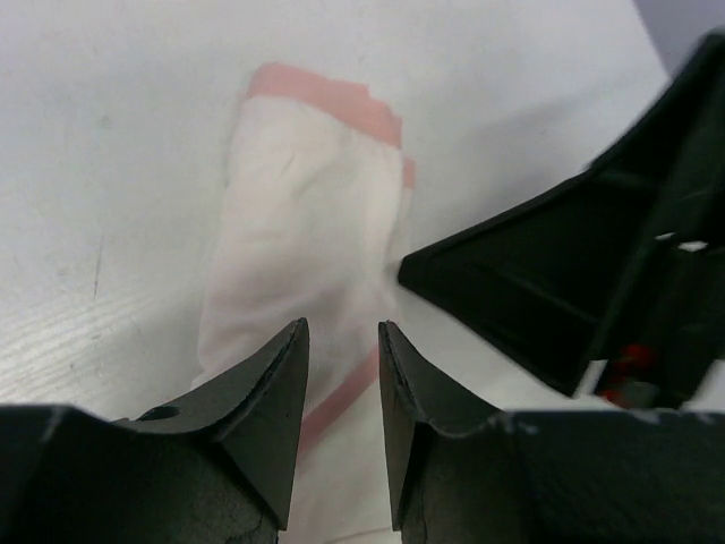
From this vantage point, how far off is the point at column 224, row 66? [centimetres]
20 cm
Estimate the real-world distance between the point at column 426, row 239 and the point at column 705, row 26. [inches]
14 in
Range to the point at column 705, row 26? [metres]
0.38 m
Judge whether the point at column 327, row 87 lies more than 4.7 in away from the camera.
yes
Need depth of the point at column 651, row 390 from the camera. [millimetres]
116 mm
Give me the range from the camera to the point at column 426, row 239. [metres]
0.24 m
